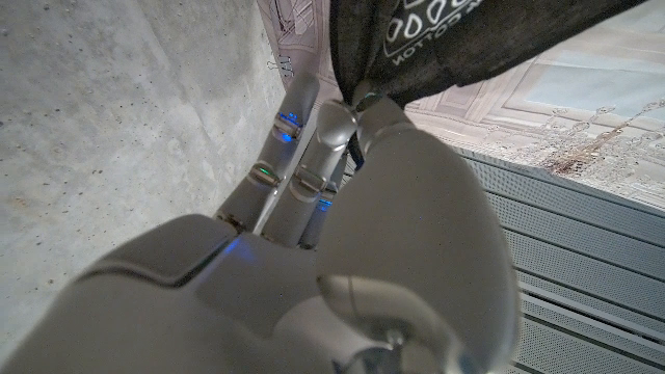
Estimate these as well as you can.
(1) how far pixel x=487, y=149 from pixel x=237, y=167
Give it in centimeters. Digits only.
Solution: 74.2
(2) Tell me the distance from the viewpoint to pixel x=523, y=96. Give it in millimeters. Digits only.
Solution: 410
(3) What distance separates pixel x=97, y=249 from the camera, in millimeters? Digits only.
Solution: 438
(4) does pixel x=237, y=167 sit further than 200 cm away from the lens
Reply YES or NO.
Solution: NO
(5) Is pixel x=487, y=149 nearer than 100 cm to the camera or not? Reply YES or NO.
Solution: YES
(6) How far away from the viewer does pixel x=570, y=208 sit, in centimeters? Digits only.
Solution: 134.9
